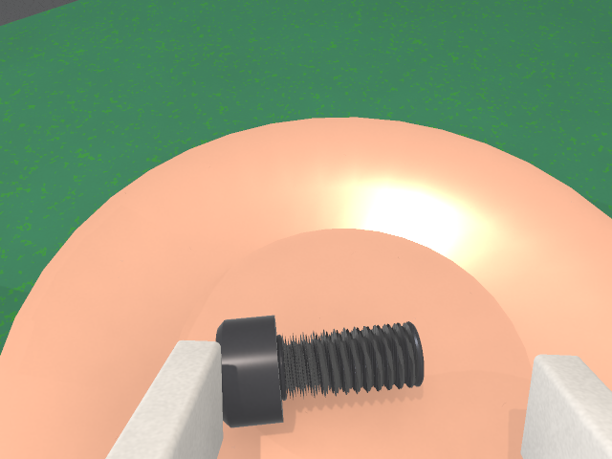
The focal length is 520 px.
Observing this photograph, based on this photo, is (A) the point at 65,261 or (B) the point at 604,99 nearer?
(A) the point at 65,261

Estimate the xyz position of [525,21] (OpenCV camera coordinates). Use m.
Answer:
(0.109, -0.103, 0.258)

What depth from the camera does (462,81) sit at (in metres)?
0.23

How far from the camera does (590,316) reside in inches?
5.41

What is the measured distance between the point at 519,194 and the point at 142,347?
11.9 centimetres

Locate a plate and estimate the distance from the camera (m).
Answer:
(318, 266), 0.159 m

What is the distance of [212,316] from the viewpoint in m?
0.15

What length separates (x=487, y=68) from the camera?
0.761ft

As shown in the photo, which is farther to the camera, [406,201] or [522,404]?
[406,201]

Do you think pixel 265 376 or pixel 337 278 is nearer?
pixel 265 376

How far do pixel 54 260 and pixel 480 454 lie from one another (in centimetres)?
12.0

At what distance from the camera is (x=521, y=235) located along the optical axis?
15.5 cm

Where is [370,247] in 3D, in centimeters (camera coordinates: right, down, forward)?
(2.0, 0.6, 16.3)

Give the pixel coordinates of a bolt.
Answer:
(309, 363)

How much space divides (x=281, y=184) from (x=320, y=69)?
0.09 metres

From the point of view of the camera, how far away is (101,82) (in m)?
0.23

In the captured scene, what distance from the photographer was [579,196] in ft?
0.51

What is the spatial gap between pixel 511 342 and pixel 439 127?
96 millimetres

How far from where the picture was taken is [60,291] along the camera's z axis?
13.7 cm
